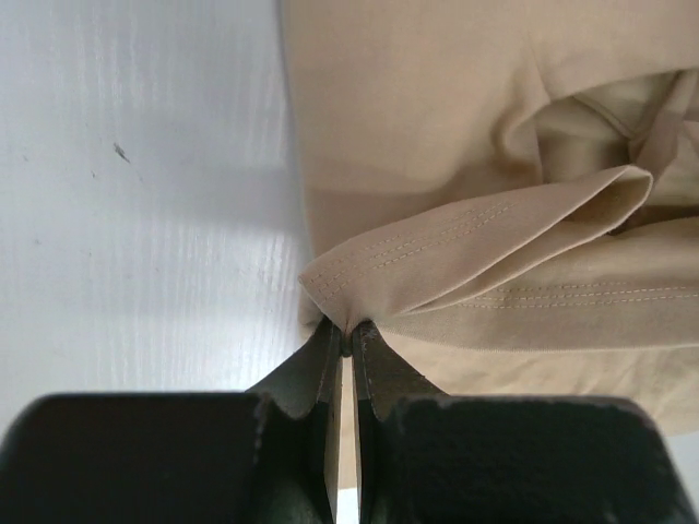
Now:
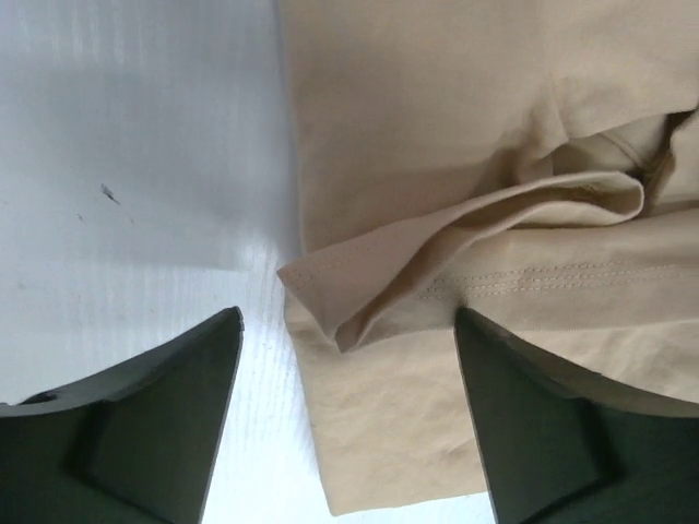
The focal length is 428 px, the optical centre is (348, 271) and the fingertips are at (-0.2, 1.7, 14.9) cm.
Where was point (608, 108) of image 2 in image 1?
[586, 68]
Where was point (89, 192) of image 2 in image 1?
[102, 151]
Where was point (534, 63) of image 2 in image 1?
[514, 26]
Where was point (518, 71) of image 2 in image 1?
[501, 35]
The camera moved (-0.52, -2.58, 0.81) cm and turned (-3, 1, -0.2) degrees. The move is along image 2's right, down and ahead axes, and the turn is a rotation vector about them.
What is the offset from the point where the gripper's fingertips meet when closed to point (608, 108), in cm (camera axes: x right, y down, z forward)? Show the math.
Same point in image 1: (586, 68)
Lens distortion: small
Corrected for the turn = (586, 68) rotated by (3, -1, 0.2) degrees = (583, 43)
Shift in y = 43 - 108 = -65 px
Pixels from centre = 43 - 271 = -228 px
Depth = (focal length * move down - pixels from centre * move ahead) / shift = (428 * (-2.58) - (-228) * 0.81) / (-65) = (-1104.24 - (-184.68)) / (-65) = -919.56 / (-65) = 14.1 cm
Right of the camera ~ 8.8 cm
Down from the camera ~ -5.5 cm
Offset = (right, down, depth) - fingertips = (8.8, -5.5, 14.1) - (-0.2, 1.7, 14.9) = (9.0, -7.2, -0.8) cm
Between the fingers? no
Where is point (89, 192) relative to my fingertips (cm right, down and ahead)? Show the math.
Same point in image 1: (102, 151)
Lens distortion: small
Corrected for the turn = (102, 151) rotated by (3, -1, 0.2) degrees = (88, 124)
Shift in y = 124 - 192 = -68 px
Pixels from centre = 124 - 271 = -147 px
Depth = (focal length * move down - pixels from centre * move ahead) / shift = (428 * (-2.58) - (-147) * 0.81) / (-68) = (-1104.24 - (-119.07)) / (-68) = -985.17 / (-68) = 14.5 cm
Right of the camera = (x - centre x) * depth / focal length = (89 - 348) * 14.5 / 428 = -8.8 cm
Down from the camera = (y - centre y) * depth / focal length = (192 - 271) * 14.5 / 428 = -2.7 cm
Offset = (right, down, depth) - fingertips = (-8.8, -2.7, 14.5) - (-0.2, 1.7, 14.9) = (-8.6, -4.4, -0.4) cm
Between the fingers? no
